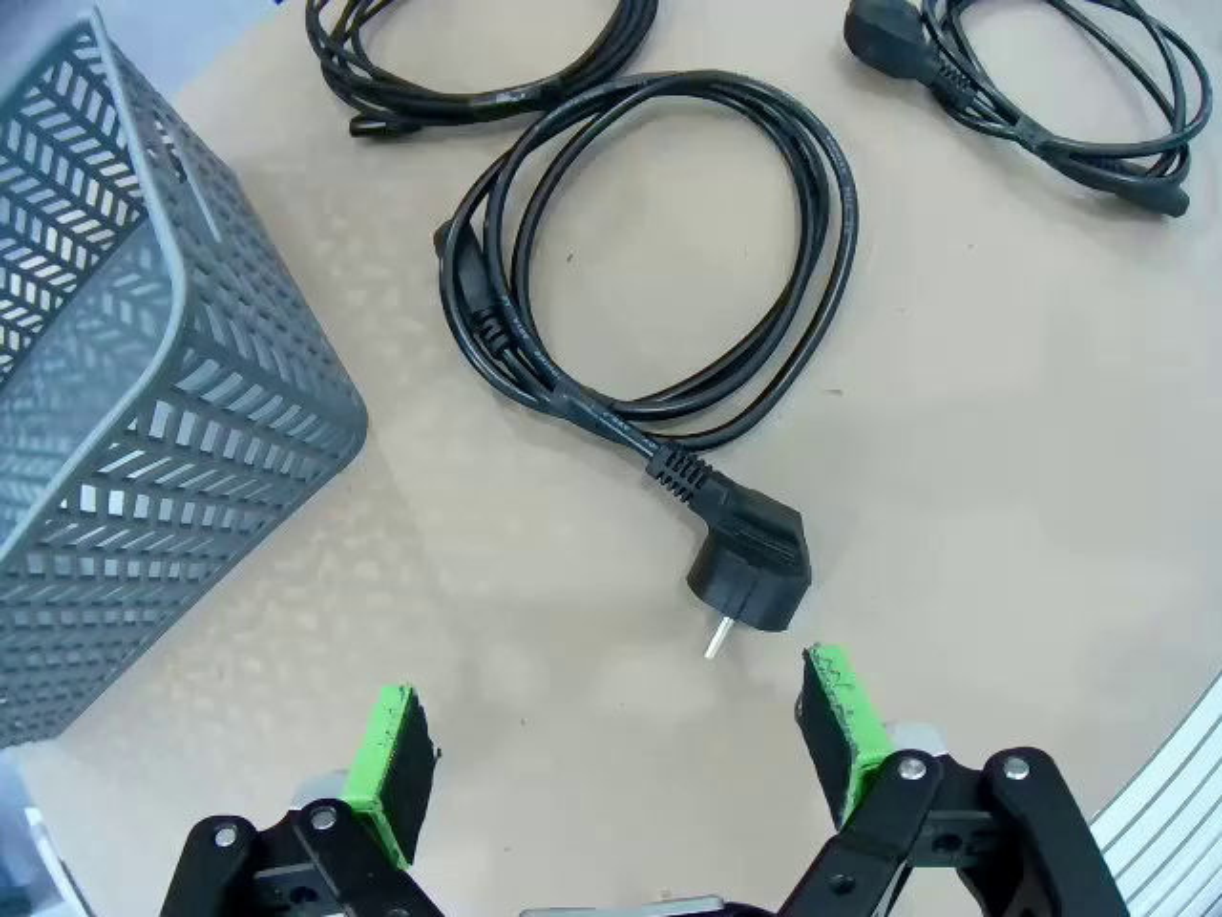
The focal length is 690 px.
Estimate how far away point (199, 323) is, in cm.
14.9
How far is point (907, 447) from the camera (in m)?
0.24
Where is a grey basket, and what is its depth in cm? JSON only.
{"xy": [180, 402], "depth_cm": 15.6}
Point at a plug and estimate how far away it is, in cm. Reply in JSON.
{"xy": [749, 572], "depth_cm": 20.6}
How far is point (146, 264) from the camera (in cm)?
29.7
